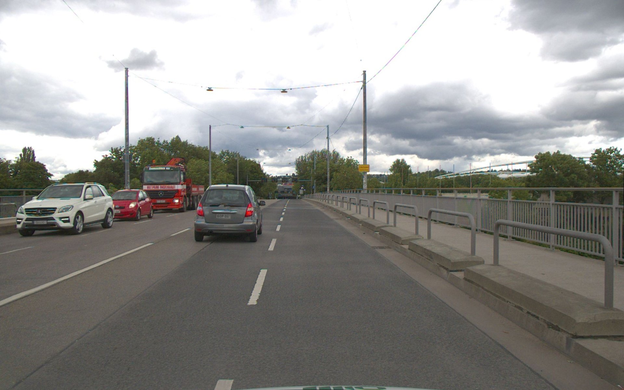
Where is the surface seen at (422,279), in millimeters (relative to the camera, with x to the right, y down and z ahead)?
(1845, 1466, 9226)

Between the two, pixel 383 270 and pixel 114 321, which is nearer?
pixel 114 321

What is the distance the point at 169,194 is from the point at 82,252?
2156 centimetres

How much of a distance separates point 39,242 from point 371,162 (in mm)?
31089

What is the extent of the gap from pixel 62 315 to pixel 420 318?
4.36 metres

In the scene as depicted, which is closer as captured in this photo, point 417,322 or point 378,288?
point 417,322

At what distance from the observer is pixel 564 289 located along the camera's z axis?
655cm

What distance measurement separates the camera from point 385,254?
42.1 feet

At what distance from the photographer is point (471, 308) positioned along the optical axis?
7063 millimetres

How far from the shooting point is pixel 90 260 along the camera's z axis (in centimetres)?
1139

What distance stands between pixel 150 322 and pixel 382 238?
1047 cm

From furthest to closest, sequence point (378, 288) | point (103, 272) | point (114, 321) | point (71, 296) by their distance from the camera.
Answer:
point (103, 272), point (378, 288), point (71, 296), point (114, 321)

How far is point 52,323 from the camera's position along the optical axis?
5953mm

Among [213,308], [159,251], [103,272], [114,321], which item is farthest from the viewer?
[159,251]

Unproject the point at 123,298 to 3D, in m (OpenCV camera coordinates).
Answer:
(-2.72, 1.43, 7.38)

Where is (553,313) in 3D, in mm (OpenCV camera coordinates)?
(2523, 1237, 5598)

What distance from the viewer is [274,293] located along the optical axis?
25.9 ft

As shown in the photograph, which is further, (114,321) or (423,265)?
(423,265)

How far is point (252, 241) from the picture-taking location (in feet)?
46.5

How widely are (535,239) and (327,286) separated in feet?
20.8

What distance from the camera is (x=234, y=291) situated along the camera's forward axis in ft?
26.2

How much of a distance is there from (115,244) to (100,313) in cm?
862

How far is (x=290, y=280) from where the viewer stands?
899 centimetres
